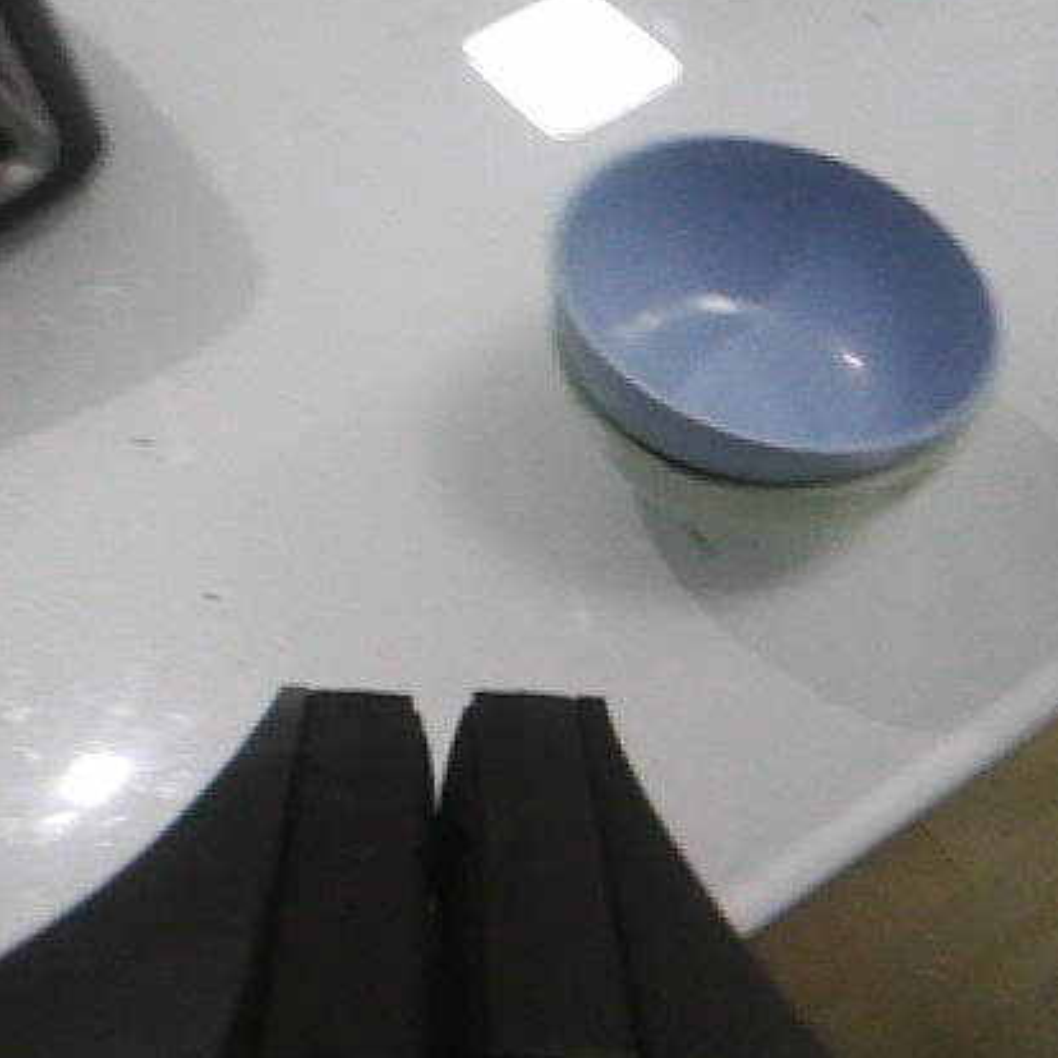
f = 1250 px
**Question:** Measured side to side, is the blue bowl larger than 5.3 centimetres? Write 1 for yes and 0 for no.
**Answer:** 1

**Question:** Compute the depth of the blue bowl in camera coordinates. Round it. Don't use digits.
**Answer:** forty-three centimetres

